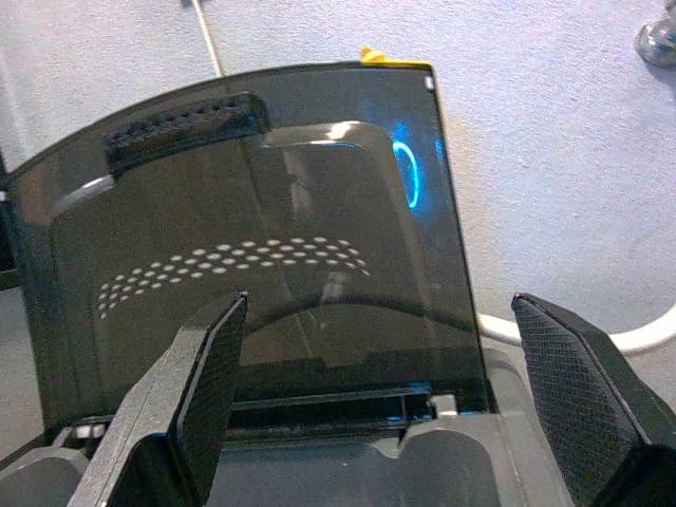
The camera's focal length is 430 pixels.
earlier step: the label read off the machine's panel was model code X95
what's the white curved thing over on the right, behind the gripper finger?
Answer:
it looks like a white hose or pipe.
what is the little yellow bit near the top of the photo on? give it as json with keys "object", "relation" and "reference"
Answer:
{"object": "small yellow bit", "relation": "on", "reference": "top edge of the dark see-through lid"}
Which is at a greater distance from the camera, point [457, 417] or point [129, 262]?
Answer:
Point [129, 262] is more distant.
The lid at [255, 243] or point [461, 59], farther from camera?
Answer:
Farther: point [461, 59]
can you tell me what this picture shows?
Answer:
a gripper's two dark textured fingers in front of what looks like a top-loading washing machine with its dark see-through lid up, against a pale textured wall.
What's the 3D distance point [457, 417] to the lid at [255, 243]? (in meters)
Answer:
About 0.209 m apart.
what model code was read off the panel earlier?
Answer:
it was X95
